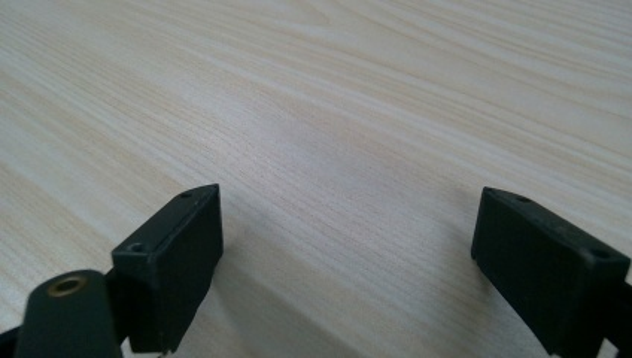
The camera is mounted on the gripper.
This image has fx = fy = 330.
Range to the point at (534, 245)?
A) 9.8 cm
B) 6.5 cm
B) 6.5 cm
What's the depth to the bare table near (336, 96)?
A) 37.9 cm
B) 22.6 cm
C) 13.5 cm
C) 13.5 cm
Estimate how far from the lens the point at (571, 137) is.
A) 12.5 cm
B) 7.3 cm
A) 12.5 cm
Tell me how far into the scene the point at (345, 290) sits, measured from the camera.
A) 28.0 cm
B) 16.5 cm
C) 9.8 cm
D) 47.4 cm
C) 9.8 cm
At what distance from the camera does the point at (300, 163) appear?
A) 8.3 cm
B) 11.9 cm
B) 11.9 cm
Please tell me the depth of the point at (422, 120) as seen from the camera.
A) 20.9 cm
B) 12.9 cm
B) 12.9 cm
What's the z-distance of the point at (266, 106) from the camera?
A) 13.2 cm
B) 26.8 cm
A) 13.2 cm
